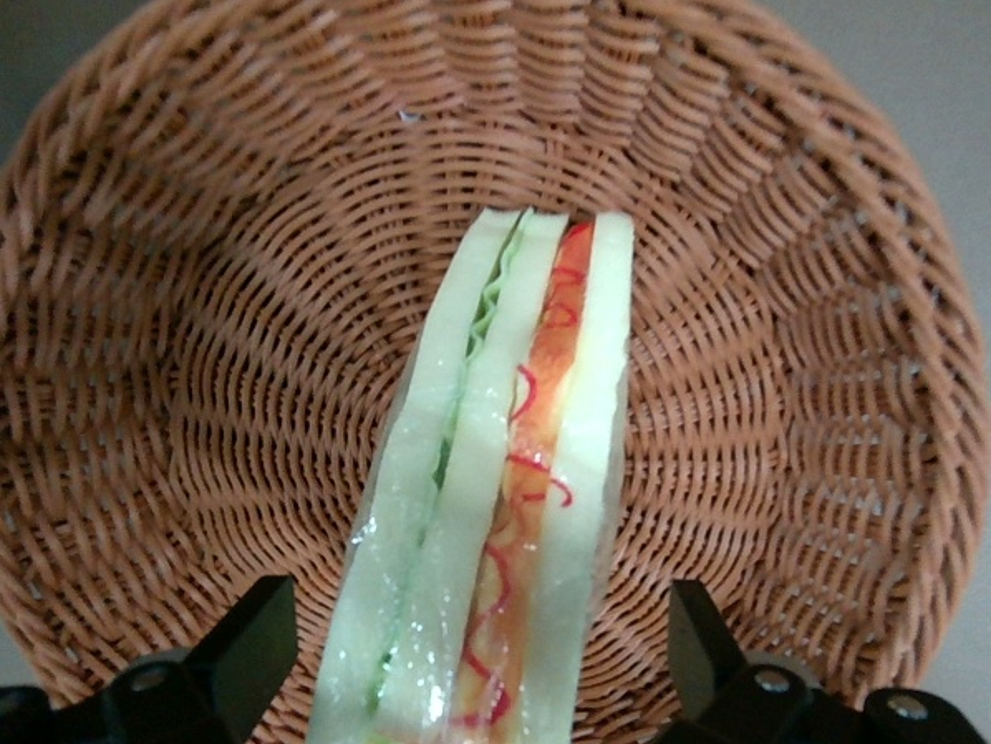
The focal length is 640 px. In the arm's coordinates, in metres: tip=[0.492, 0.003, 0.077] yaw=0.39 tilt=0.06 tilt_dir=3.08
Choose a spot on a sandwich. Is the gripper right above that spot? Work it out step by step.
Sandwich: at (497, 521)
Spot straight below the gripper: (487, 602)
Error right in the image ~ 0.006 m
Error up in the image ~ 0.031 m
Image right, in the arm's axes = (cos(yaw), sin(yaw)) = (cos(0.39), sin(0.39)) = (0.925, 0.380)
Image up, in the arm's axes = (-sin(yaw), cos(yaw)) = (-0.380, 0.925)
Move = error right * image right + error up * image up = 0.006 * (0.925, 0.380) + 0.031 * (-0.380, 0.925) = (-0.006, 0.031) m
Target = tip + move = (0.492, 0.003) + (-0.006, 0.031) = (0.486, 0.034) m
Length of the move = sqrt((-0.006)**2 + 0.031**2) = 0.032 m
Lined up (within 0.02 m)? 0.032 >= 0.02, so no
